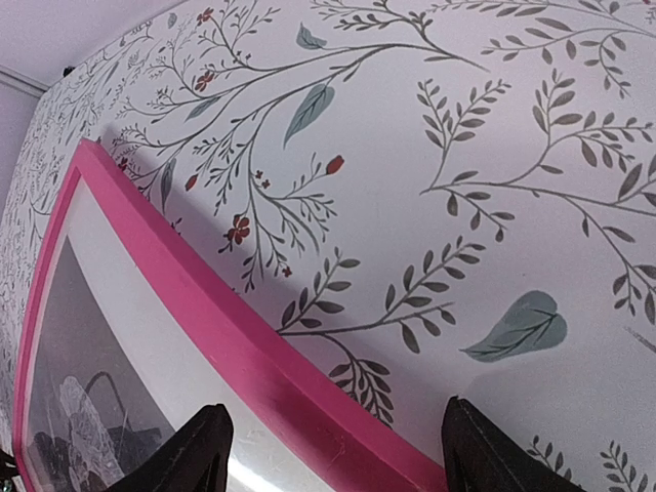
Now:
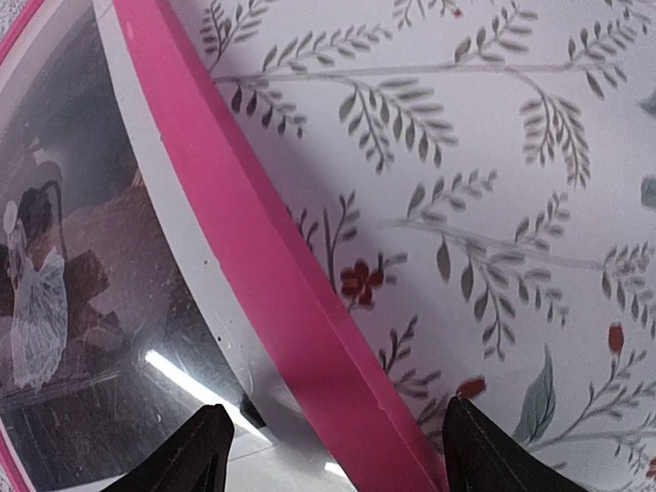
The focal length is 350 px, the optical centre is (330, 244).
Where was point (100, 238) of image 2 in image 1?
[106, 412]
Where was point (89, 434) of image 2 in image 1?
out of view
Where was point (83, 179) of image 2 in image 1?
[91, 367]
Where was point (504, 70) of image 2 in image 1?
[320, 334]
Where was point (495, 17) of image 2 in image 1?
[318, 273]
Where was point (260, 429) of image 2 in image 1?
out of view
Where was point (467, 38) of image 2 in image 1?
[293, 301]
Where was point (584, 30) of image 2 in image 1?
[411, 267]
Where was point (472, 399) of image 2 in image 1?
on the gripper
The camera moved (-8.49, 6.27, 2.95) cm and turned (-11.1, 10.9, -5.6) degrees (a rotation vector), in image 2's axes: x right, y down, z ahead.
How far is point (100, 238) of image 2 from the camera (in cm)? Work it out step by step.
Match in image 1: (106, 412)
Lens distortion: too large to triangulate
Depth by eye ≈ 13.3 cm
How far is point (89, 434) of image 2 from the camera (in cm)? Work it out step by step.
Match in image 1: out of view, so can't triangulate
Depth by eye ≈ 13.3 cm
